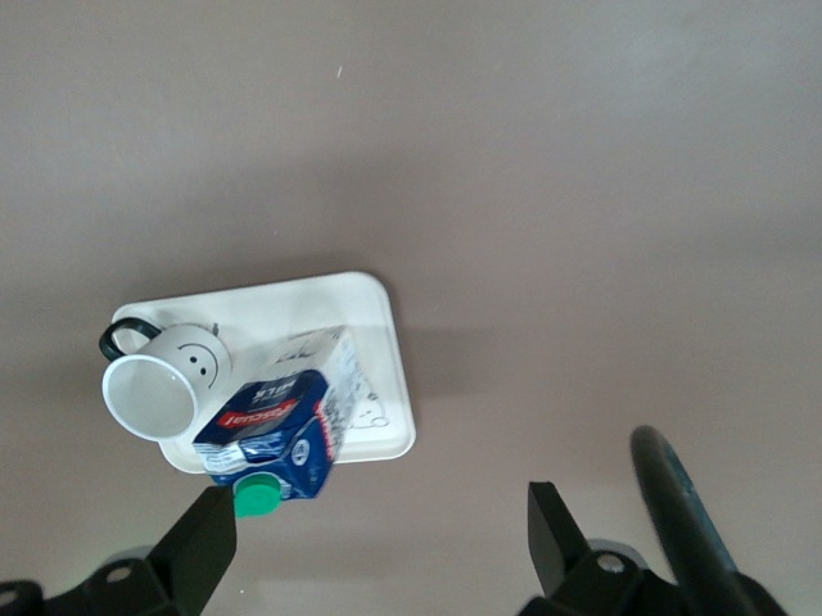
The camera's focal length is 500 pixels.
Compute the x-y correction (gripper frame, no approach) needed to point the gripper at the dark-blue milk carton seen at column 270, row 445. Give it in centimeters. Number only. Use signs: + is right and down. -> -8.1, 4.7
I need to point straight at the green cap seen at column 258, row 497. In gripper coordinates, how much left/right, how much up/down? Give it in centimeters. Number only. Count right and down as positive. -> -9.2, 8.6
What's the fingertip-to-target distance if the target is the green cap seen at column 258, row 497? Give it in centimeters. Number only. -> 20.5
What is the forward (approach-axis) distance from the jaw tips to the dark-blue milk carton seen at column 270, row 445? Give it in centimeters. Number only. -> 15.6
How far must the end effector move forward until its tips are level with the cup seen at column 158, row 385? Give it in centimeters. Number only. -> 35.1
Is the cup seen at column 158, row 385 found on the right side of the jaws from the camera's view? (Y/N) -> N
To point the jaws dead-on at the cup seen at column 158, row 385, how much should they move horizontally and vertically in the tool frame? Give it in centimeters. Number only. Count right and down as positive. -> -25.3, 6.0
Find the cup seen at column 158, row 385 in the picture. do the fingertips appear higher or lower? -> lower
